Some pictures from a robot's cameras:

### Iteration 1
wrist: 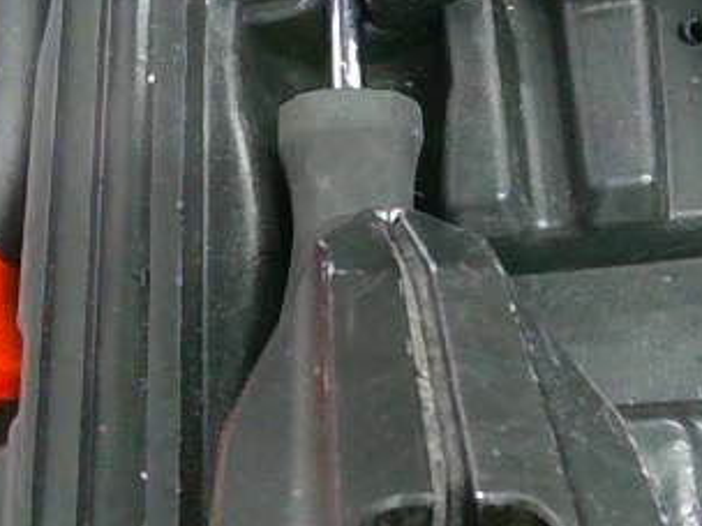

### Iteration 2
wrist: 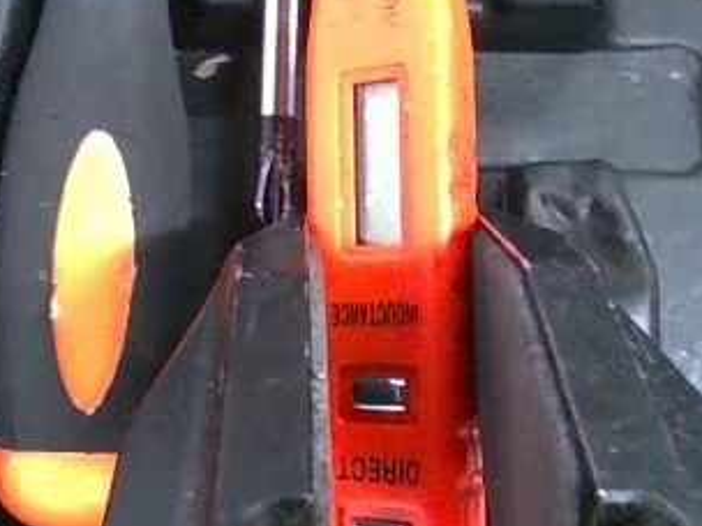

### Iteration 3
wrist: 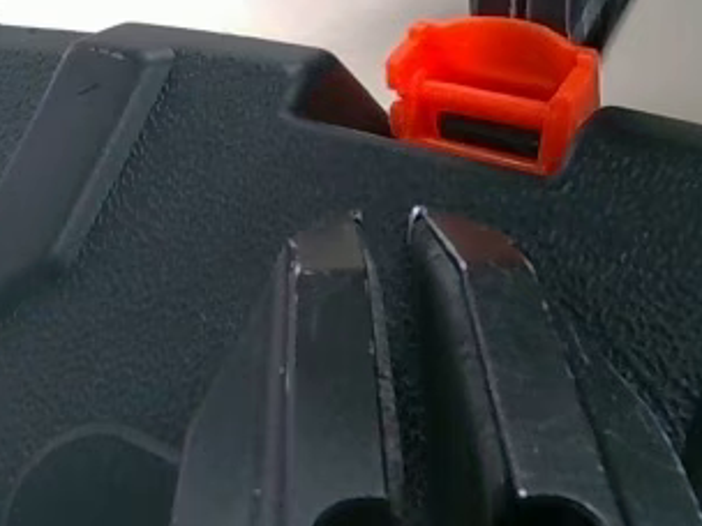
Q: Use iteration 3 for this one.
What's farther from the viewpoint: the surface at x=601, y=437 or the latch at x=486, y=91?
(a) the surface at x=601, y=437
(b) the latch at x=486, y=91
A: (b) the latch at x=486, y=91
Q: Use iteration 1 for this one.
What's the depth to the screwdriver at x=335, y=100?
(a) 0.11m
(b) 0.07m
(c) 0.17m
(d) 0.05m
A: (a) 0.11m
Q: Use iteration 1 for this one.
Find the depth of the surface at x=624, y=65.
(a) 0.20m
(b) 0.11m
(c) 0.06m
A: (b) 0.11m
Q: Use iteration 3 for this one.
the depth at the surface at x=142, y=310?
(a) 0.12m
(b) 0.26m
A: (a) 0.12m
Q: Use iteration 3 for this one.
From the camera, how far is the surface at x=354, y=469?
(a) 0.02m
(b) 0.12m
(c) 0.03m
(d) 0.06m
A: (d) 0.06m
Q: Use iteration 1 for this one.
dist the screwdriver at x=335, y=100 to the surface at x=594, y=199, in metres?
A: 0.03m
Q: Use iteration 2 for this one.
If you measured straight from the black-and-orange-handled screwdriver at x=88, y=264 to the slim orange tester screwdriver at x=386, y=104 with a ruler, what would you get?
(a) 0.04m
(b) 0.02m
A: (a) 0.04m
